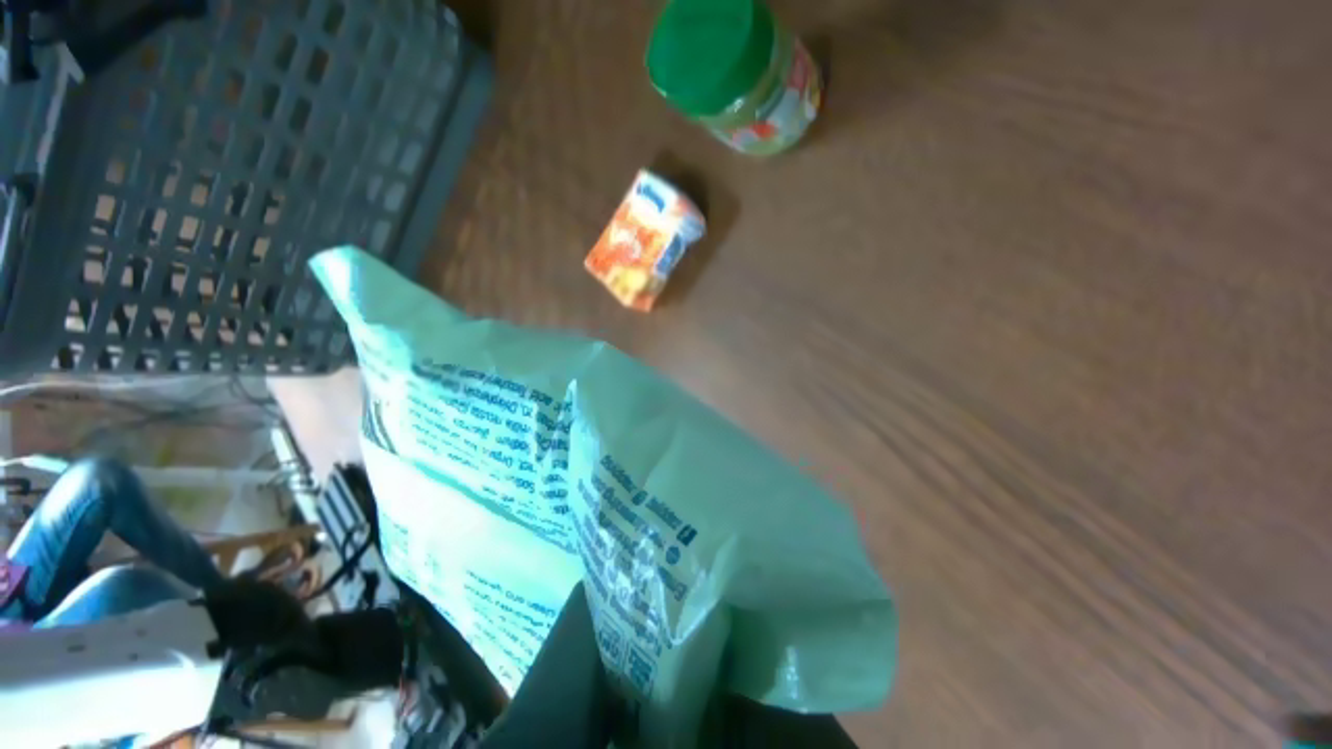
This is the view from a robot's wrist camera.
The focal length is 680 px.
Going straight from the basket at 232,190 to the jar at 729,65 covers 14.8 inches.
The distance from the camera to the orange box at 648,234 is 16.8 inches.
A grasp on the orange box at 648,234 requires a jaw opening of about 3.0 inches.
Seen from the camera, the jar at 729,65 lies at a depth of 13.0 inches.
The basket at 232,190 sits 19.1 inches from the camera.
